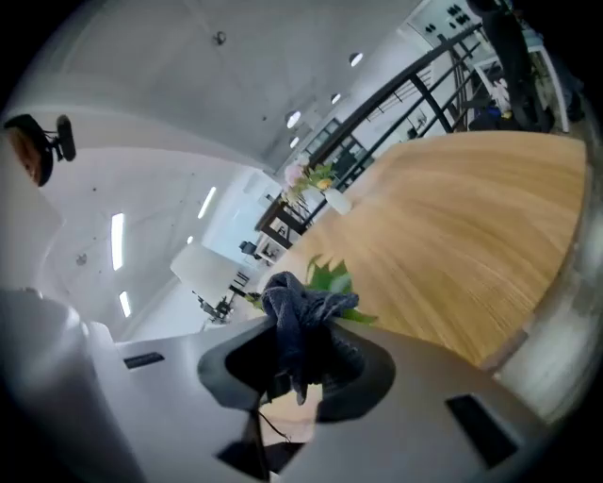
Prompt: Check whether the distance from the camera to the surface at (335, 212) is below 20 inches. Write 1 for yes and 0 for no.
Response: 0

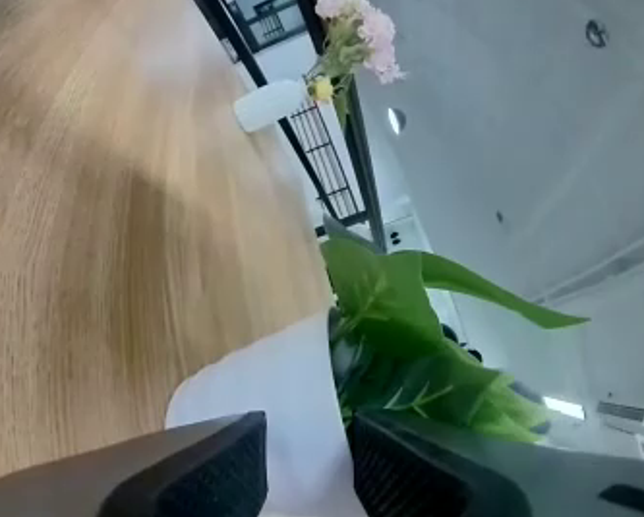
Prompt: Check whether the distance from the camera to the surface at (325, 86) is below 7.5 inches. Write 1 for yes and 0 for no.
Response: 0

